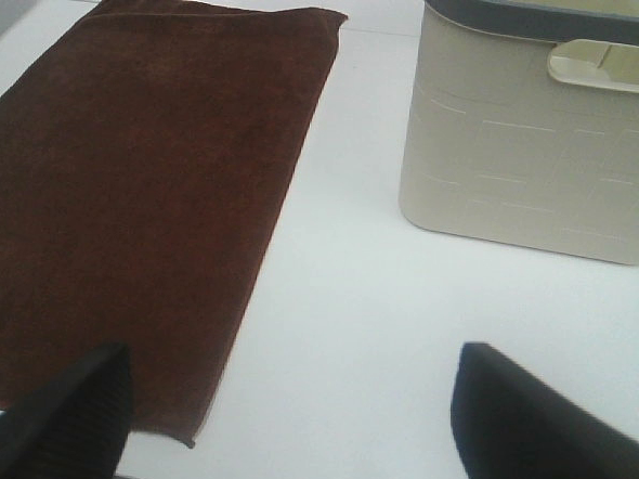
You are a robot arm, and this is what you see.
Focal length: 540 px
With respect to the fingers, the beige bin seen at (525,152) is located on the right.
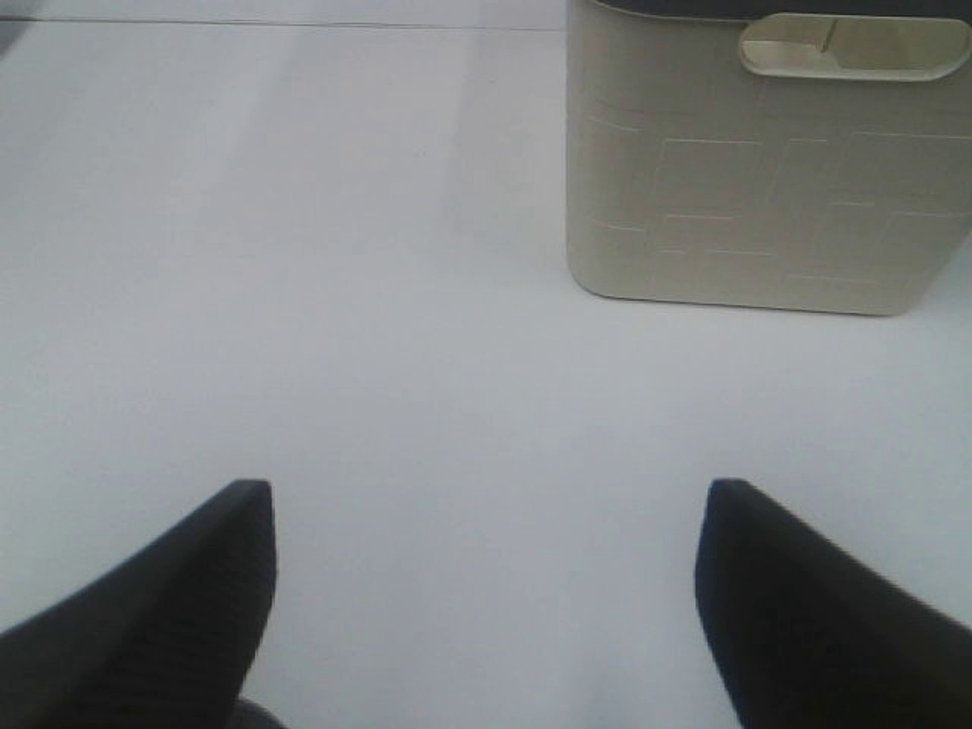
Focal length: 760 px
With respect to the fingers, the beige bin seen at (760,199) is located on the right.
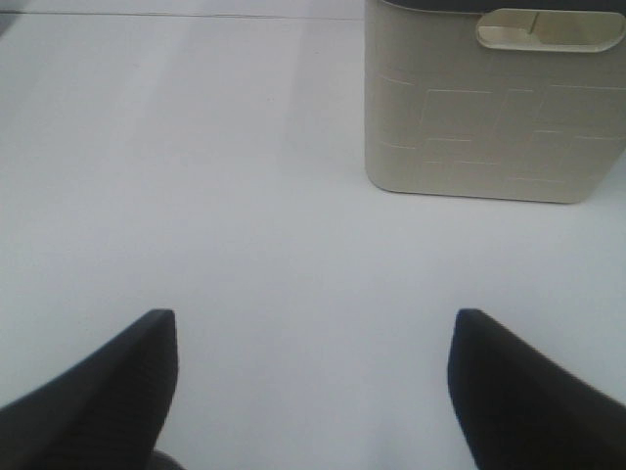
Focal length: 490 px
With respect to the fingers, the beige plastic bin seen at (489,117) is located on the right.
